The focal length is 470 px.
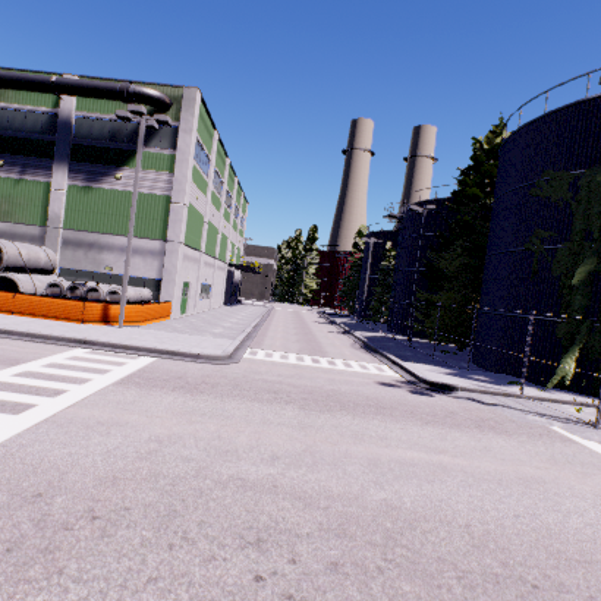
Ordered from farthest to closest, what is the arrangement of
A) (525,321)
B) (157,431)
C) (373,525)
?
1. (525,321)
2. (157,431)
3. (373,525)

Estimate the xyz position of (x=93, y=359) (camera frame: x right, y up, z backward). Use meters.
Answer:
(-6.69, -1.92, -14.58)

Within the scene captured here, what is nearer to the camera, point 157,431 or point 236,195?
point 157,431

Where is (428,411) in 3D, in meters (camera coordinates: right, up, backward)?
(3.63, -3.19, -13.79)

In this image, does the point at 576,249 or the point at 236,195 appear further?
the point at 236,195

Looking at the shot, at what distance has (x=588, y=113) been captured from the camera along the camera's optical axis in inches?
804

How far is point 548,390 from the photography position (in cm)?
1928

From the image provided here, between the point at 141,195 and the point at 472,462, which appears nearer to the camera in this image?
the point at 472,462

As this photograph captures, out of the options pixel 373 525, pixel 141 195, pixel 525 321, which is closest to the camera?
pixel 373 525

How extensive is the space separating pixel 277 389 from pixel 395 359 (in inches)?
398

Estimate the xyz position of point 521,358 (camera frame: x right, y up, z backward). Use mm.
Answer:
(9894, -2641, -22072)

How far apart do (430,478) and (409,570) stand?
3173mm

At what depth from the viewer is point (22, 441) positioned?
730 centimetres

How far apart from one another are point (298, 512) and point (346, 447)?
10.5 ft

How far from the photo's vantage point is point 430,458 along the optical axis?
951 centimetres

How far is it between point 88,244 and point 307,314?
3754 cm

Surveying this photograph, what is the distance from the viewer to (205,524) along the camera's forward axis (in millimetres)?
5664

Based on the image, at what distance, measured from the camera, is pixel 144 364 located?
15.0m

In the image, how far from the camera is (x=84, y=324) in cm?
2093

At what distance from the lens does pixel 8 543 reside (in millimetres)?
4656

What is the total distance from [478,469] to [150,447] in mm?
6153

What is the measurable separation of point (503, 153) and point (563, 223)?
718cm

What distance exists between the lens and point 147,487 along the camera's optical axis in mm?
6388
